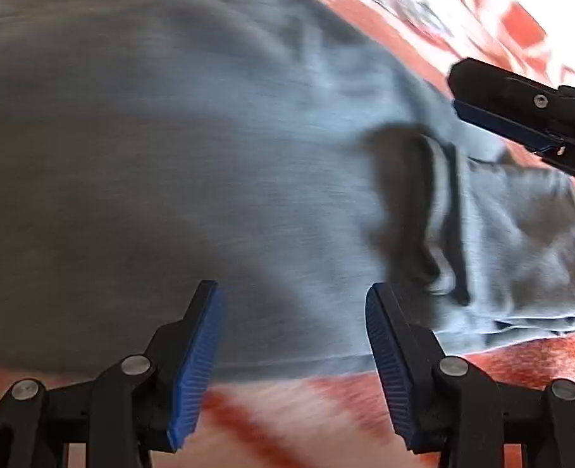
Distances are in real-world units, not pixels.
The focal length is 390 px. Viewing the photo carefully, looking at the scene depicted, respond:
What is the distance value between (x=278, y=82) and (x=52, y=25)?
0.15 metres

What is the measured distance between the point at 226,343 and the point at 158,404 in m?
0.10

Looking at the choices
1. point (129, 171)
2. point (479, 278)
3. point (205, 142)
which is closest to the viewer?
point (129, 171)

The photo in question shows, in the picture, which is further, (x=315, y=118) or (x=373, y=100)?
(x=373, y=100)

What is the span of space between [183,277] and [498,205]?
10.45 inches

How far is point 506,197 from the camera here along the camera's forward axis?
311 mm

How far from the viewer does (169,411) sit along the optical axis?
0.238 feet

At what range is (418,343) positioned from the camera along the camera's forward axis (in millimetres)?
92

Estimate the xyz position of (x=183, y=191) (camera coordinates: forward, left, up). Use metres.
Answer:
(0.186, 0.051, 0.020)

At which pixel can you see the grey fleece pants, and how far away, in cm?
(77, 116), 16.8 cm

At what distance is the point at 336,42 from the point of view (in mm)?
259

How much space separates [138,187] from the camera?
6.91 inches

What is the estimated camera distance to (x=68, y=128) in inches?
6.47

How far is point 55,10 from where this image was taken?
180mm

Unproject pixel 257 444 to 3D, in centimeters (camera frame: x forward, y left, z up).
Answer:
(17.4, 1.5, -10.5)

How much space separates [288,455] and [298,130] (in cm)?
18.4

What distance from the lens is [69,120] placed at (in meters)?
0.17

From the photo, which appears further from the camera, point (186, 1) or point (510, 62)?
point (510, 62)
